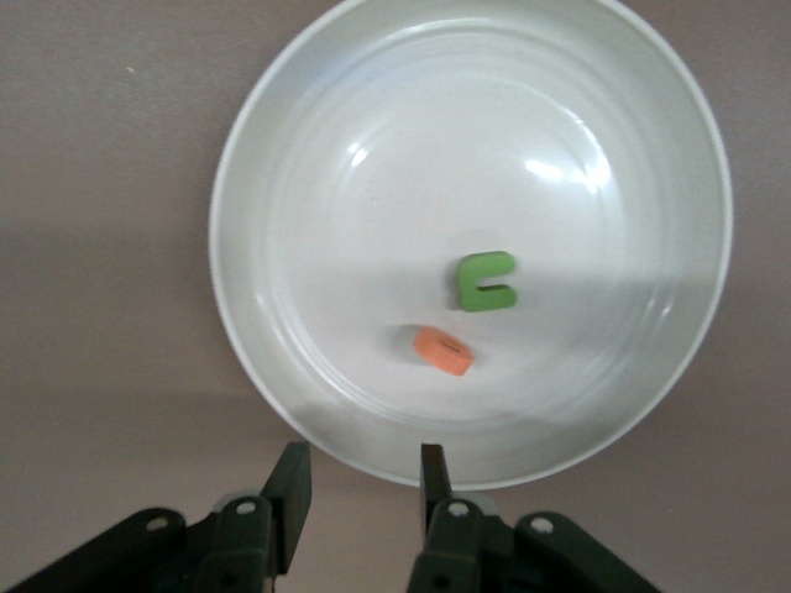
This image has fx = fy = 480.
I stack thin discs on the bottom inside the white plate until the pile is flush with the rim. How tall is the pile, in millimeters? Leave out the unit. 21
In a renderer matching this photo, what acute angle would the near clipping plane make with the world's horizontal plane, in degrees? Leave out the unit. 12
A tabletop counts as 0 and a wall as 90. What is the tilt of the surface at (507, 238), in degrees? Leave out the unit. 2
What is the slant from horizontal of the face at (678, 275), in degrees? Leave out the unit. 35
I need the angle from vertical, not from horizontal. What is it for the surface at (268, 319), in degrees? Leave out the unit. 51
